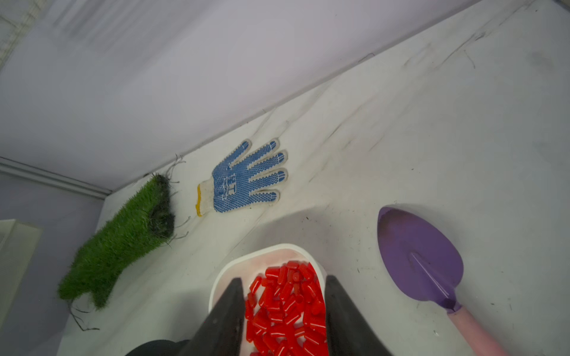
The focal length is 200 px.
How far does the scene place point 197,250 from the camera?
1.318 feet

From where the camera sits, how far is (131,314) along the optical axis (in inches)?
16.69

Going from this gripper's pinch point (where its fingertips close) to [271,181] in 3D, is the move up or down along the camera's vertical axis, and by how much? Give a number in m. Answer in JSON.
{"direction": "up", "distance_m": 0.038}

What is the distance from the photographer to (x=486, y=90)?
0.866 feet

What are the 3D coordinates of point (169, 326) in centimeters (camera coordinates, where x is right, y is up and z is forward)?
(-20.6, -26.2, 36.6)

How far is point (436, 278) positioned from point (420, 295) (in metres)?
0.03

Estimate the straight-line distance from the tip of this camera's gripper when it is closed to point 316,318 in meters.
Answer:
0.19

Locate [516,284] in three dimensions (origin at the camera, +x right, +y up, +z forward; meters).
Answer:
(0.222, -0.099, 0.189)

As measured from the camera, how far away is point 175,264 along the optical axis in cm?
41.7

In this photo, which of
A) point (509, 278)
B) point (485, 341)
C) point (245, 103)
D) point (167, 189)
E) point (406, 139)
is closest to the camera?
point (485, 341)

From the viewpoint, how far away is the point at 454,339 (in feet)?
0.64

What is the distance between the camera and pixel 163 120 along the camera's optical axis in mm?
488

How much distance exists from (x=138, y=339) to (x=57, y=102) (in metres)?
0.48

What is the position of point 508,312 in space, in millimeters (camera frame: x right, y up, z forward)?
(211, -121, 185)

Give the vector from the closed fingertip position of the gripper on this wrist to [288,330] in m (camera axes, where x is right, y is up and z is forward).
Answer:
(0.009, -0.139, 0.164)

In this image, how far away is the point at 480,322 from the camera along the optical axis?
0.19 metres

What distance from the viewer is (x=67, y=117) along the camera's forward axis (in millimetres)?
455

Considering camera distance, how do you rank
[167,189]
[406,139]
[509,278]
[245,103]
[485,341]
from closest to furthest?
[485,341], [509,278], [406,139], [245,103], [167,189]

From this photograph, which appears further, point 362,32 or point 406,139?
point 362,32

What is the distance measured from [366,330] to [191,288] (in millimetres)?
400

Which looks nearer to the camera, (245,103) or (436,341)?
(436,341)

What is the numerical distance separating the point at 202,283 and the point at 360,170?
333 mm

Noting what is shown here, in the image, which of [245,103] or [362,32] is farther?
[245,103]

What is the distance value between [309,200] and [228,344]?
0.26m

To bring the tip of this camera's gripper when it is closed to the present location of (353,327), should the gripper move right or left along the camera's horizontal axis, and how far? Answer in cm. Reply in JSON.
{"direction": "right", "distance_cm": 2.2}

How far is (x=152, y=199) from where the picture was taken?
49.6 centimetres

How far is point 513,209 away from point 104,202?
0.99 meters
